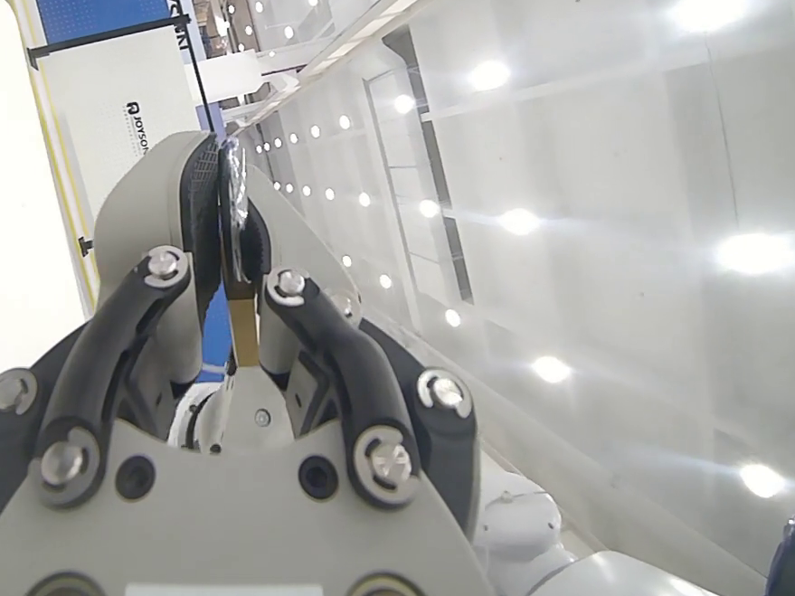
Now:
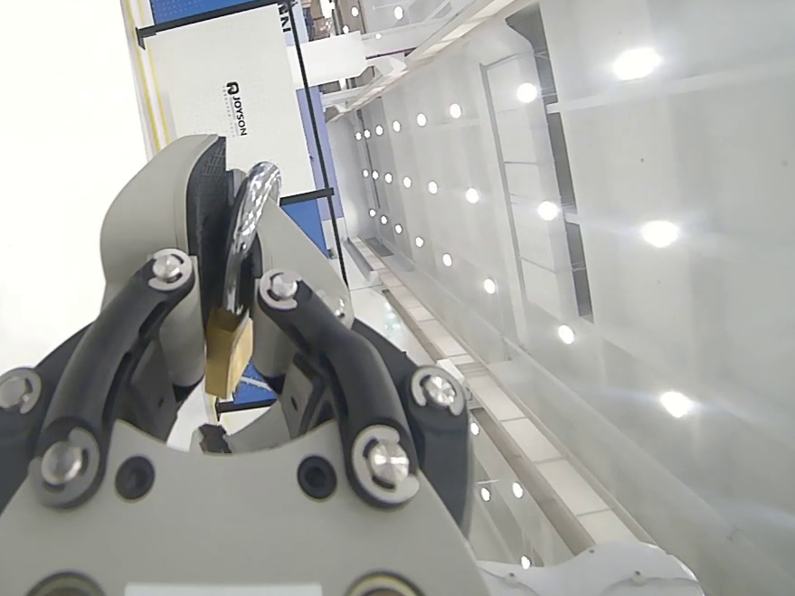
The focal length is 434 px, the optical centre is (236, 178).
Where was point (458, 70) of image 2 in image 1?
[344, 84]
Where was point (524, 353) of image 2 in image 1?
[419, 339]
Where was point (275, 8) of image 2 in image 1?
[171, 29]
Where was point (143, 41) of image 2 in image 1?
[36, 61]
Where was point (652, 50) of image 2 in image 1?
[502, 63]
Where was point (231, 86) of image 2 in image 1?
[132, 106]
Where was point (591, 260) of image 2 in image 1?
[467, 247]
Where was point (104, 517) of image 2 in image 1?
on the gripper
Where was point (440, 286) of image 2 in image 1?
hidden
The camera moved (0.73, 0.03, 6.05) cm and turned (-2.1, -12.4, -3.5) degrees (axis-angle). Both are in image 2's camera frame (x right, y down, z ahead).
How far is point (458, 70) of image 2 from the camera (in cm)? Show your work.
In image 1: (344, 84)
Lens distortion: small
With the camera's turn undone = (344, 84) rotated by (2.1, 12.4, 3.5) degrees = (460, 69)
Parallax in x = 460 − 458 = 2 px, too small to triangulate
Estimated depth ≈ 666.7 cm
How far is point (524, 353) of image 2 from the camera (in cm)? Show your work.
In image 1: (419, 339)
Lens distortion: too large to triangulate
Estimated depth ≈ 598.8 cm
